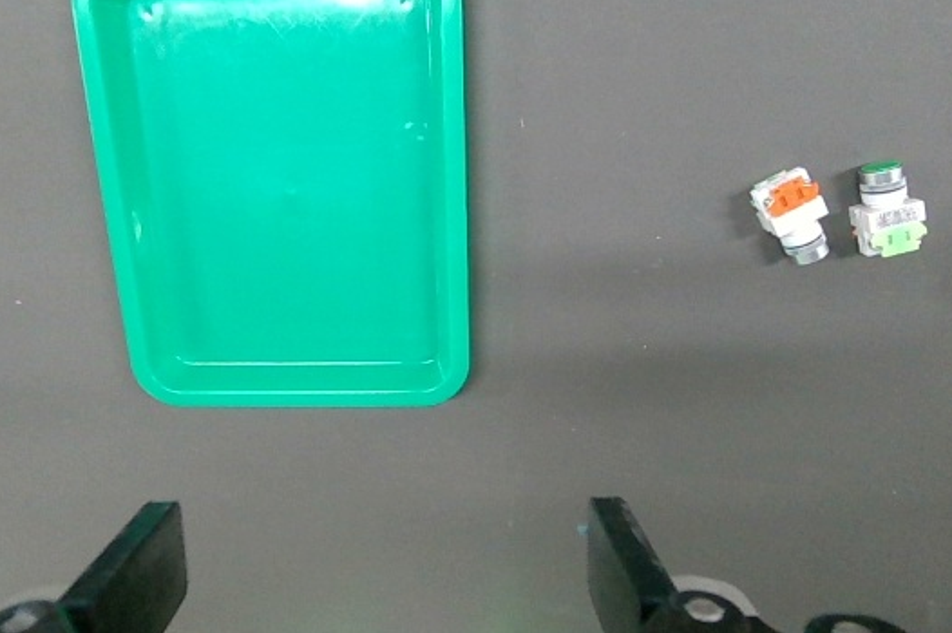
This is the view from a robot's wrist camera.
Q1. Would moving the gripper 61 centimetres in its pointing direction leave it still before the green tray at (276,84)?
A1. nope

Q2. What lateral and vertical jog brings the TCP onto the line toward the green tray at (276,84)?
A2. 10.3 centimetres to the left, then 17.5 centimetres up

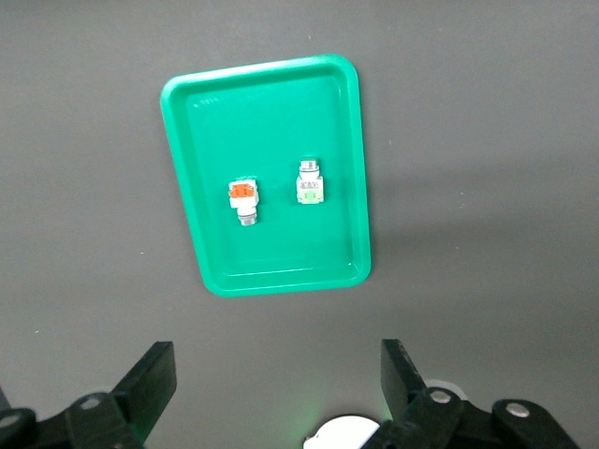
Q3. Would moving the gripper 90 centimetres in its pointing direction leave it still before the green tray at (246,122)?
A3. nope

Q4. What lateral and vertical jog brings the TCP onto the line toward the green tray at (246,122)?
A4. 6.9 centimetres to the left, then 18.1 centimetres up

